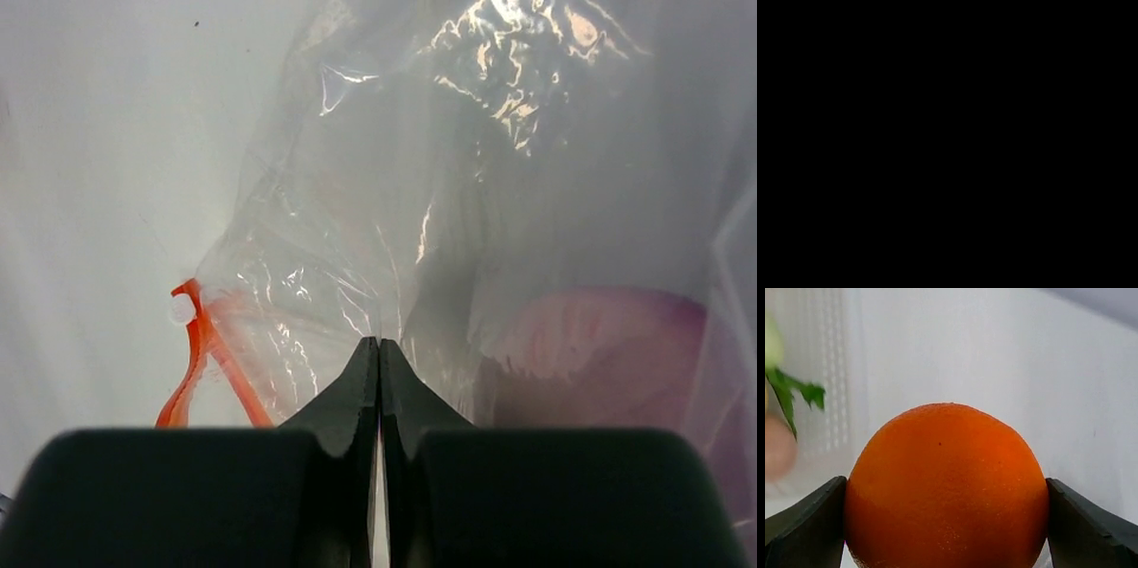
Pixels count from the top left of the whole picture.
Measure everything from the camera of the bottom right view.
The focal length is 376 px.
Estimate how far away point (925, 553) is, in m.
0.105
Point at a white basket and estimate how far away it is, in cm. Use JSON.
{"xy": [830, 352], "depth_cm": 31.7}
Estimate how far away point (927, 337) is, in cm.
45.6
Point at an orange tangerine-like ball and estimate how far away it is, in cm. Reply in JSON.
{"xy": [947, 507], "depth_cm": 10.5}
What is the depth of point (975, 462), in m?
0.110
